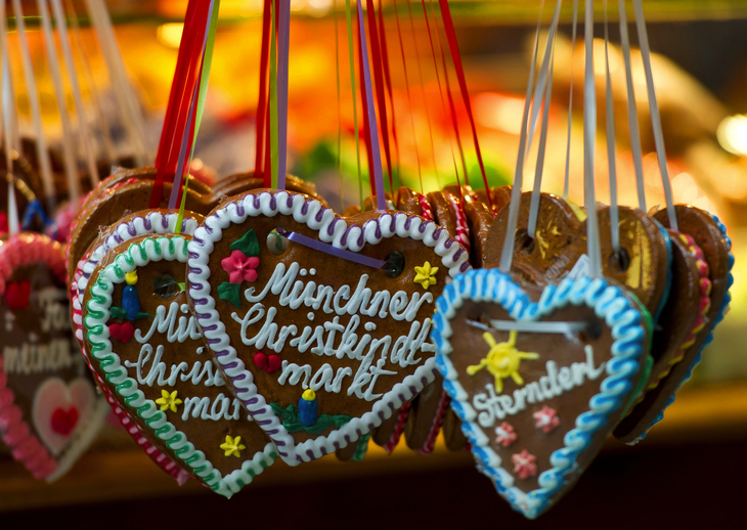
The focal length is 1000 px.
pixel (3, 400) vs the white-trimmed gingerbread heart at (318, 313) nearer - the white-trimmed gingerbread heart at (318, 313)
the brown gingerbread cookie at (168, 363) vs pixel (611, 335) nearer - pixel (611, 335)
pixel (553, 326) vs pixel (126, 394) nearer - pixel (553, 326)
true distance the purple ribbon at (331, 249) to the blue-trimmed gingerbread heart at (538, 376) - 12.5cm
the blue-trimmed gingerbread heart at (538, 376) distance from lens - 47.5cm
viewer distance to the purple ribbon at (331, 249) - 51.7cm
